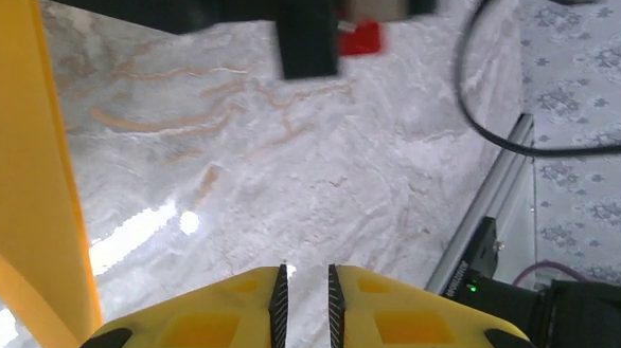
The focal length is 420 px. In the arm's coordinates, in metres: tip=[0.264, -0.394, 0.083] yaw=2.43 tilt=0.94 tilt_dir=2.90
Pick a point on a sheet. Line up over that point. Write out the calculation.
Sheet: at (21, 142)
Where the gripper would land: (143, 228)
Error right in the picture ≈ -0.036 m
Error up in the picture ≈ 0.032 m
Picture right, in the arm's axes = (cos(yaw), sin(yaw)) = (cos(2.43), sin(2.43)) = (-0.757, 0.653)
Picture up, in the arm's axes = (-sin(yaw), cos(yaw)) = (-0.653, -0.757)
Move = error right × picture right + error up × picture up = -0.036 × (-0.757, 0.653) + 0.032 × (-0.653, -0.757) = (0.006, -0.048) m
Goal = tip + move = (0.264, -0.394) + (0.006, -0.048) = (0.270, -0.442) m
Distance to move = √(0.006² + (-0.048)²) = 0.048 m
Already lined up (within 0.02 m)? 0.048 ≥ 0.02, so no
